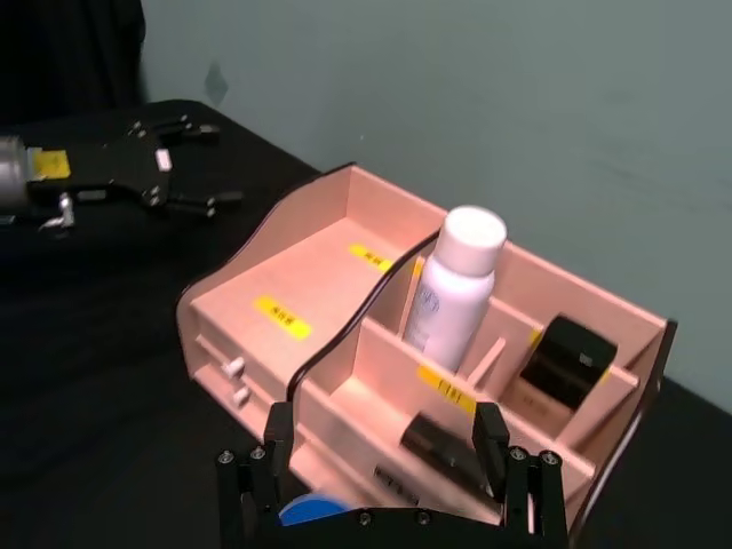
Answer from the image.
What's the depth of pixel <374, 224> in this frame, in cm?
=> 41.1 centimeters.
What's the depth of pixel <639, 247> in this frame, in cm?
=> 42.3 centimeters.
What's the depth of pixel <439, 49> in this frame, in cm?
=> 47.6 centimeters.
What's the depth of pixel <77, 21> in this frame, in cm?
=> 78.1 centimeters.
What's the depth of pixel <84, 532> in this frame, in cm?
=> 27.3 centimeters.
